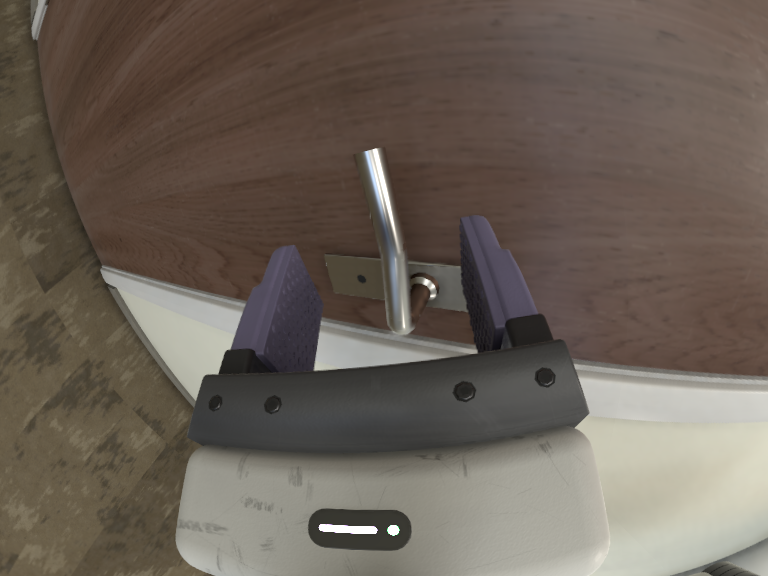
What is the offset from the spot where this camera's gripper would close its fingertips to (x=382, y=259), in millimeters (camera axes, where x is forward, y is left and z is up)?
(37, 1, 6)

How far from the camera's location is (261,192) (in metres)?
0.259

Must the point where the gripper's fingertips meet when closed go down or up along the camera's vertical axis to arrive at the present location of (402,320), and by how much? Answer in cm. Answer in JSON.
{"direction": "down", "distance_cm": 3.0}

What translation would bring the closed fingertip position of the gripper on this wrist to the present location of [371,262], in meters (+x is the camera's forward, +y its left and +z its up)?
(0.119, 0.010, 0.011)

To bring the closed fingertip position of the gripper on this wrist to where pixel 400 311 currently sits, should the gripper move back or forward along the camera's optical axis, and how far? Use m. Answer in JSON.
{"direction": "forward", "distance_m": 0.054}

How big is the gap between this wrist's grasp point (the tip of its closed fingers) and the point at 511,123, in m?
0.115

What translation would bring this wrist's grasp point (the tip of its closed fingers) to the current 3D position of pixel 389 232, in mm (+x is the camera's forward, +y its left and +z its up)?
(25, -3, 18)

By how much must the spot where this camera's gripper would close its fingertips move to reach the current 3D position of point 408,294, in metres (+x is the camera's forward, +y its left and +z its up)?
(0.051, -0.015, -0.014)

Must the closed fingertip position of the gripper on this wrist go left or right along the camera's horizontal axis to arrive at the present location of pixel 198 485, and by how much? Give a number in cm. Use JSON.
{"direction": "left", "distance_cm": 4.2}

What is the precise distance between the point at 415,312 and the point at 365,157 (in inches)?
4.33

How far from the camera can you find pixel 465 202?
0.637ft

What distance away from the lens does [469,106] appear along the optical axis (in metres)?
0.157

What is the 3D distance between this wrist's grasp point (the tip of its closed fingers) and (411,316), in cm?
8.1

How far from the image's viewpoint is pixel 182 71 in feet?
0.681

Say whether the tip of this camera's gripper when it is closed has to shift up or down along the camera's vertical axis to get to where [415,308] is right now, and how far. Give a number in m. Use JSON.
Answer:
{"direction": "down", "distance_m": 0.024}

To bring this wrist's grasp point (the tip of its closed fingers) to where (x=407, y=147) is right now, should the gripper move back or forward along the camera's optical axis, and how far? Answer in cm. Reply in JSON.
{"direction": "forward", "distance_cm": 5.6}

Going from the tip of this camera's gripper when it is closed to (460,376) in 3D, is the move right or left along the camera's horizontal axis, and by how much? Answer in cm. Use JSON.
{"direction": "right", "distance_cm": 1.6}

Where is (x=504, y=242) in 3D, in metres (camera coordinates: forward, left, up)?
(0.199, -0.082, 0.031)
